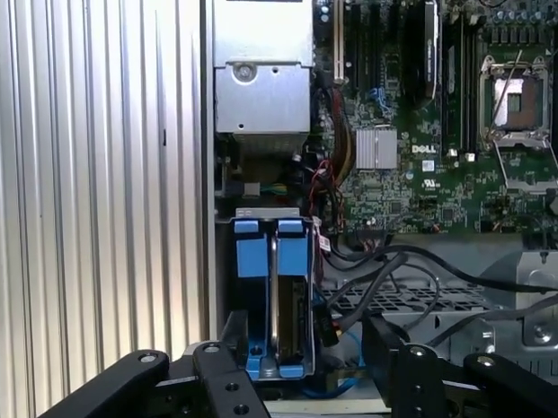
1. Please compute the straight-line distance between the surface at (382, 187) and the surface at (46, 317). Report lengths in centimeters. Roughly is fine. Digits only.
40
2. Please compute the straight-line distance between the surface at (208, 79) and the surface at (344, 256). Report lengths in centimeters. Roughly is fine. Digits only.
24
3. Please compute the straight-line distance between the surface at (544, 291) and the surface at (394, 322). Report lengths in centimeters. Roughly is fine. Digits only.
13
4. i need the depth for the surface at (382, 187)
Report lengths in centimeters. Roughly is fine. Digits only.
39
